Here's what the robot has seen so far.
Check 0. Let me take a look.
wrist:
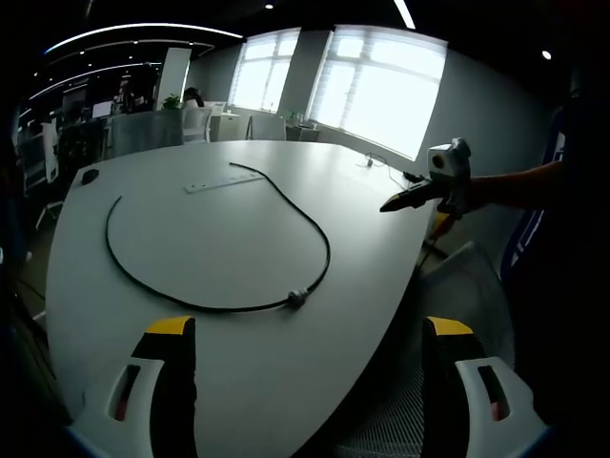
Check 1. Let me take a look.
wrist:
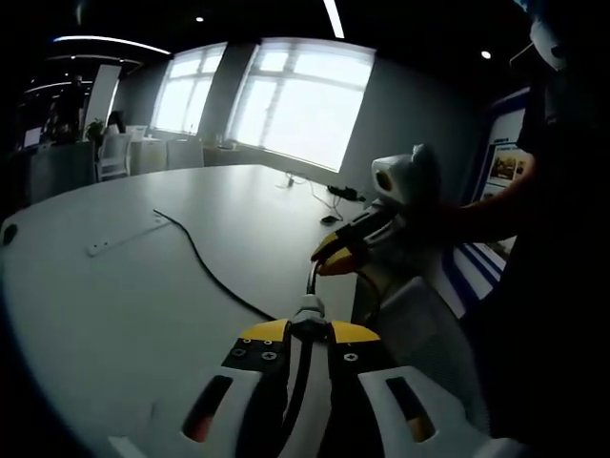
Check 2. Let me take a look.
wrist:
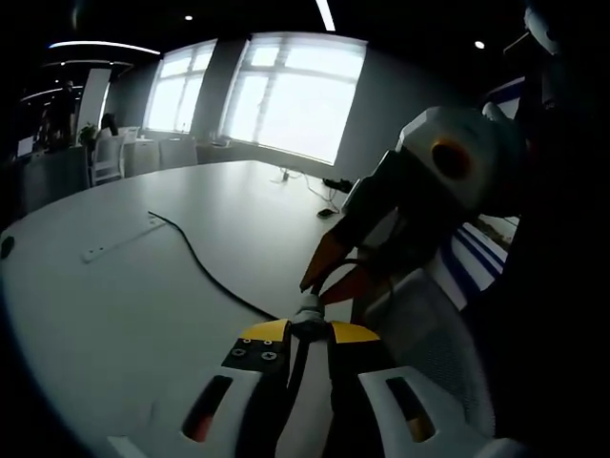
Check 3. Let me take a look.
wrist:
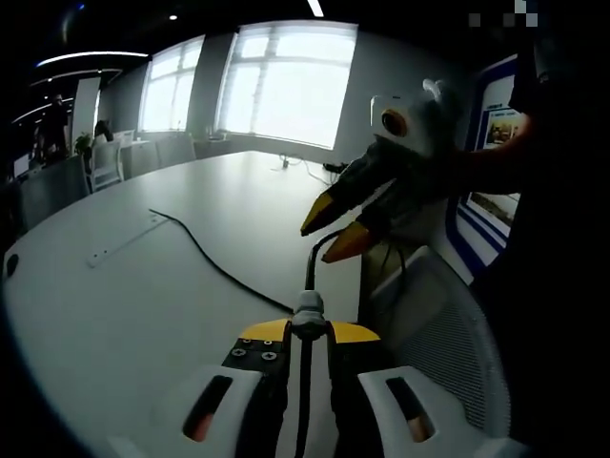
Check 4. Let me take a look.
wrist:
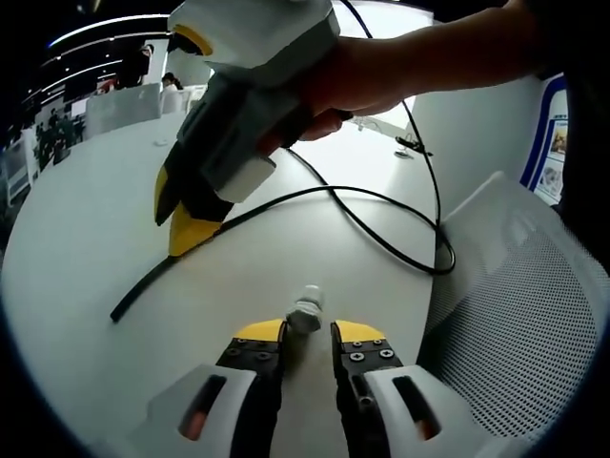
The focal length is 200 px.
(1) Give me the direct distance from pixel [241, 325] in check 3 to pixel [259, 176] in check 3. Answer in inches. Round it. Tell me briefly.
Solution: Close to 38 inches.
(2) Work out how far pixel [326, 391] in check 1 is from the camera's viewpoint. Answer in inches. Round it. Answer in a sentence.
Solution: The camera is 9 inches from pixel [326, 391] in check 1.
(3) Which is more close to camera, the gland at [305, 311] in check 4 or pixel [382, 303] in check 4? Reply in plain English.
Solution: The gland at [305, 311] in check 4, by the look of it.
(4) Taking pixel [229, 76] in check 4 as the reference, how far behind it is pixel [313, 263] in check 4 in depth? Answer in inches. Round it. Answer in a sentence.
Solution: Depth difference is 4 inches.
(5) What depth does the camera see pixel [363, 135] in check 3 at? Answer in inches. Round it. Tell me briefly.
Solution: Roughly 79 inches.
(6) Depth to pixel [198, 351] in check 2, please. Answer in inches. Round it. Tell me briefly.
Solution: About 9 inches.
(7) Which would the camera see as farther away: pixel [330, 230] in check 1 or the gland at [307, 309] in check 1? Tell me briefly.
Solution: Pixel [330, 230] in check 1, by depth.
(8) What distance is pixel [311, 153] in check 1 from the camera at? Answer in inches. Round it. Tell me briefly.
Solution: Maybe 94 inches.
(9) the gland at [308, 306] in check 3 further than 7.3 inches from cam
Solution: no
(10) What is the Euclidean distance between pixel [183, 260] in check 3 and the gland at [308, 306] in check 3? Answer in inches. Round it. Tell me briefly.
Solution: Approximately 15 inches.
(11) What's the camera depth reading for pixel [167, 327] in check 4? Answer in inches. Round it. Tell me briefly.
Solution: Roughly 4 inches.
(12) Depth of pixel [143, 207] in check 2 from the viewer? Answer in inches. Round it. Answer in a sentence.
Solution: The depth is 21 inches.
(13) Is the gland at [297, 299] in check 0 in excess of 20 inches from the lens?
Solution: no
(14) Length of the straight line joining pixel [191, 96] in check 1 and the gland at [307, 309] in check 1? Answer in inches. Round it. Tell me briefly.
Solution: 163 inches or so.
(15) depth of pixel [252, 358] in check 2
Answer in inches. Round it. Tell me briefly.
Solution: 3 inches or so.
